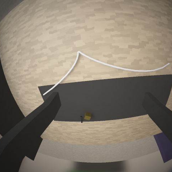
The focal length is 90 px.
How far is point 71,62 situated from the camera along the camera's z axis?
272mm

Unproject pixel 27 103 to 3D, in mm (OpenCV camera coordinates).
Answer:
(-326, 95, 396)

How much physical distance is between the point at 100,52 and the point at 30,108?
0.460 metres

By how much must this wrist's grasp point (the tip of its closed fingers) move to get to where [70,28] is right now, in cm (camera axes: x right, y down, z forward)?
(-7.3, -19.5, 12.2)

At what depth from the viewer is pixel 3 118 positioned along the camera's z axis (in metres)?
0.298

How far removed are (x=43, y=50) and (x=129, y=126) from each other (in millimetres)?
526

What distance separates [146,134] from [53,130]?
63.0cm

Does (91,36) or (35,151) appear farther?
(35,151)

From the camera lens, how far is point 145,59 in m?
0.231

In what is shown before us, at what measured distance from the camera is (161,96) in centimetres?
27.9

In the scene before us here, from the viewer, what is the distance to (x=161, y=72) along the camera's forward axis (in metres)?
0.236

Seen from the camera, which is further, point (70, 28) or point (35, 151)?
point (35, 151)

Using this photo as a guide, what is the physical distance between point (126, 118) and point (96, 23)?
40.8 cm

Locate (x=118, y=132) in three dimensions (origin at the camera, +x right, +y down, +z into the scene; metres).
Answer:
(0.175, 0.260, 0.409)

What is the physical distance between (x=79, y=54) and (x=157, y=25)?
0.299m

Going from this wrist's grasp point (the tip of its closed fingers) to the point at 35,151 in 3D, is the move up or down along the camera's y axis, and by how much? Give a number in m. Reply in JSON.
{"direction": "down", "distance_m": 0.486}

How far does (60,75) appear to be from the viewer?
29.8 centimetres

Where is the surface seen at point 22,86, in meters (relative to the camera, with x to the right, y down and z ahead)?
(-0.316, 0.001, 0.348)

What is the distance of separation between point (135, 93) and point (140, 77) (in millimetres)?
66

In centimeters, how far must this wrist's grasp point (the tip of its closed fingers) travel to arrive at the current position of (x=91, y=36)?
20.9

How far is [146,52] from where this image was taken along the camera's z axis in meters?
0.218

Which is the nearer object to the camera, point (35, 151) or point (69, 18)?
point (69, 18)

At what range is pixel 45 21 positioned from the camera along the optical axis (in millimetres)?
215

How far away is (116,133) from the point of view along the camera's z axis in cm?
41.4
